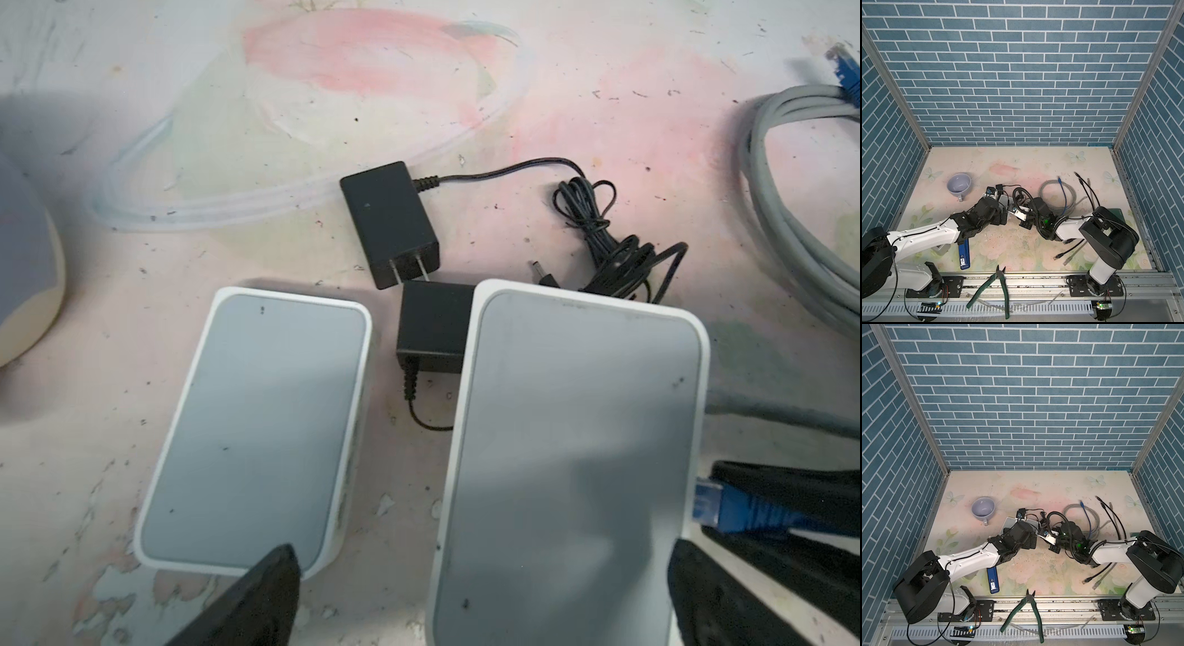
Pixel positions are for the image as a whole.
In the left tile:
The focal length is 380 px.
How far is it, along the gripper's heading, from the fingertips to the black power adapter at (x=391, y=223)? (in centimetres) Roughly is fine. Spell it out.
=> Thirteen centimetres
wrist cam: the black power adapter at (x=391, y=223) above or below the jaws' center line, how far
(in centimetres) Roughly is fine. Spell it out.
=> Five centimetres up
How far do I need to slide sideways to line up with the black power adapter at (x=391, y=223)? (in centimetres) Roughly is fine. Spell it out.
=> Four centimetres left
